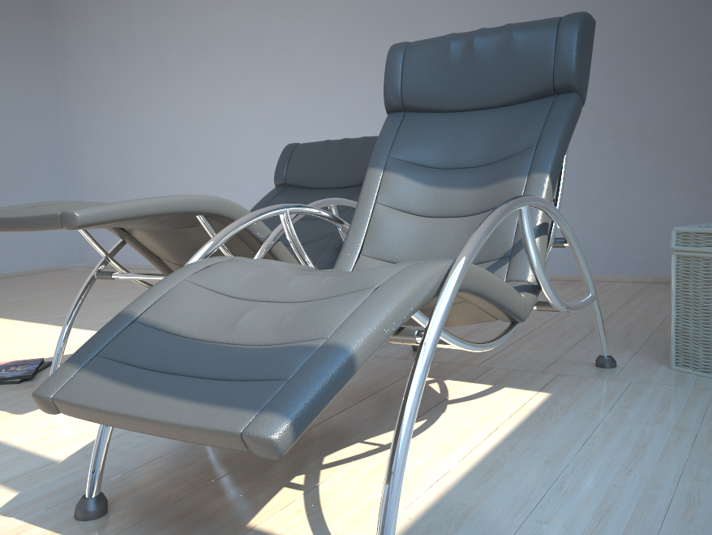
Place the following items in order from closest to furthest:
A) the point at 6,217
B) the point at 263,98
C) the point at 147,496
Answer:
the point at 147,496 → the point at 6,217 → the point at 263,98

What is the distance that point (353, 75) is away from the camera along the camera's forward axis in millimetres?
5536

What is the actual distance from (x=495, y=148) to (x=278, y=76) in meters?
3.84

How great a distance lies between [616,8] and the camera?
4.52 meters

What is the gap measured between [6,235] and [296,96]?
3.23 meters

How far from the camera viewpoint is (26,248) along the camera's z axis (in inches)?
276

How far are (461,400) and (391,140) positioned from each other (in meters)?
0.95

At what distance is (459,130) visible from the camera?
2.54m

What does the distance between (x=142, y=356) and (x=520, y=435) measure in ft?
3.62

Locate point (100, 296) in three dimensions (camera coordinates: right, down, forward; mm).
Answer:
(-1873, 214, 5212)

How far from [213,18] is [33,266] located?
305 cm

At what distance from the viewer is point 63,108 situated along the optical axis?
24.0 feet

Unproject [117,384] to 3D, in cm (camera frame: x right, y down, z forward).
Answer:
(-46, 22, 137)

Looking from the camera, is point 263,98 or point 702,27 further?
point 263,98

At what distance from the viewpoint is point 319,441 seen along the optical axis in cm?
204

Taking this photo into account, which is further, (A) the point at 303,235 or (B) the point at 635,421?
(A) the point at 303,235

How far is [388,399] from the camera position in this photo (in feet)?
7.92

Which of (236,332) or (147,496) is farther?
(147,496)

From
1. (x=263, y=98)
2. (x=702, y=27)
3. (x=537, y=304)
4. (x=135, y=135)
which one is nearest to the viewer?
(x=537, y=304)

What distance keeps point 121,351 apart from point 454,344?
726 mm

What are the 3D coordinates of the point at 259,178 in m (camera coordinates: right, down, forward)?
(-0.83, -0.76, 6.13)

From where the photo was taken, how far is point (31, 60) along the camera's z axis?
7027mm

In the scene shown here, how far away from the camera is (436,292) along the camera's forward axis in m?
1.48
